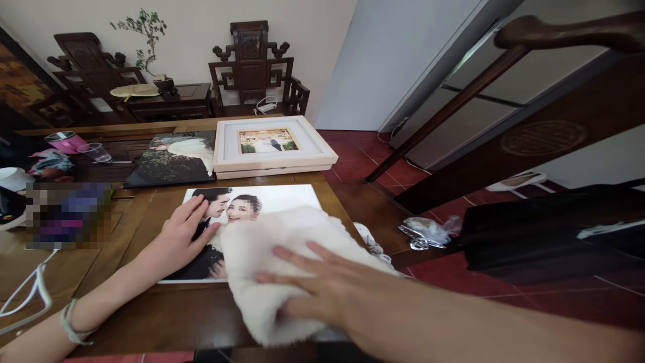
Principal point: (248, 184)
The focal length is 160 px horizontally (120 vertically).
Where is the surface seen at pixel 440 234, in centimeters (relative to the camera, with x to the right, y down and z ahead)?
(61.3, 21.0, 51.5)

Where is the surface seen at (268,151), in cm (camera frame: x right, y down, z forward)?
(4.7, -10.6, 38.0)

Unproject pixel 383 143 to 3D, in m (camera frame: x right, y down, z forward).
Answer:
(1.532, -0.642, 1.841)

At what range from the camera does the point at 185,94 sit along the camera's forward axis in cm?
100.3

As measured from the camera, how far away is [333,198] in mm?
315

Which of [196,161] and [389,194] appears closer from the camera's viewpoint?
[196,161]

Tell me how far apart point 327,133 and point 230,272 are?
7.323 feet

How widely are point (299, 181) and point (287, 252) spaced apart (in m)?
0.21

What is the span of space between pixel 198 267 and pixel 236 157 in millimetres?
270

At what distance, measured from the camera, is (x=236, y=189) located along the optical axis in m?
0.32

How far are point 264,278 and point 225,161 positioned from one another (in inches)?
10.43

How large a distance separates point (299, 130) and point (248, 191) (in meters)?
0.27

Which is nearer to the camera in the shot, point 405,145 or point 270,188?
point 270,188

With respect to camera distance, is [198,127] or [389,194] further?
[389,194]

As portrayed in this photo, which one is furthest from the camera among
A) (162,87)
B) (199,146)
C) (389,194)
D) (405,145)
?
(162,87)

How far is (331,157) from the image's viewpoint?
1.079ft

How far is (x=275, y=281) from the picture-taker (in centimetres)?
17.6

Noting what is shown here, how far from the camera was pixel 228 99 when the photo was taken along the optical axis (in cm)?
126.8

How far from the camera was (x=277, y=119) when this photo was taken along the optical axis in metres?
0.49

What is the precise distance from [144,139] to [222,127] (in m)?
0.41

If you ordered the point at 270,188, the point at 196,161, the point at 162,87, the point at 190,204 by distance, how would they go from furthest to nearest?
the point at 162,87 > the point at 196,161 > the point at 270,188 > the point at 190,204

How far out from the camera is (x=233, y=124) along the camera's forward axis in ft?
1.54

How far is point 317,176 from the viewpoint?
0.36 meters
